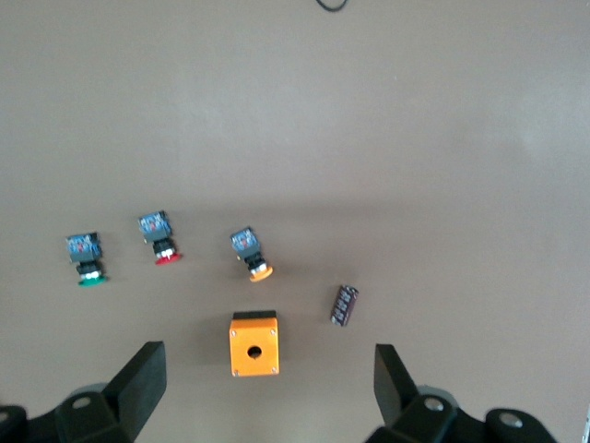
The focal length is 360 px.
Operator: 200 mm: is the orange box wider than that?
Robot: no
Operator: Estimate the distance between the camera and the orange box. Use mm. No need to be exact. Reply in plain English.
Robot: By my estimate, the orange box is 536 mm from the camera.
